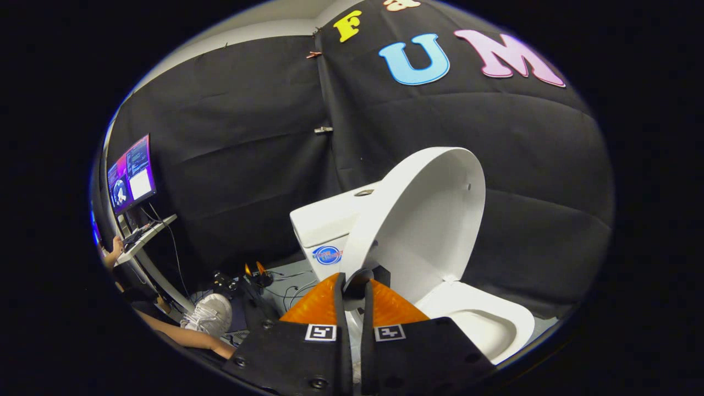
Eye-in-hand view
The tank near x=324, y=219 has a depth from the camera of 30.5 cm.
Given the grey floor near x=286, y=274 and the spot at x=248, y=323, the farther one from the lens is the grey floor near x=286, y=274.
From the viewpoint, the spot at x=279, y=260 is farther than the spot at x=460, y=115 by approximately 65.9 cm.
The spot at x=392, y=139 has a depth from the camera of 82.3 cm.
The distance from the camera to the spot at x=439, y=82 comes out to 46.4 cm.
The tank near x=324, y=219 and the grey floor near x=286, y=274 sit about 106.1 cm from each other.
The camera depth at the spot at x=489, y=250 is 54.7 cm.
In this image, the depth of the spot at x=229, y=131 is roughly 78.0 cm.
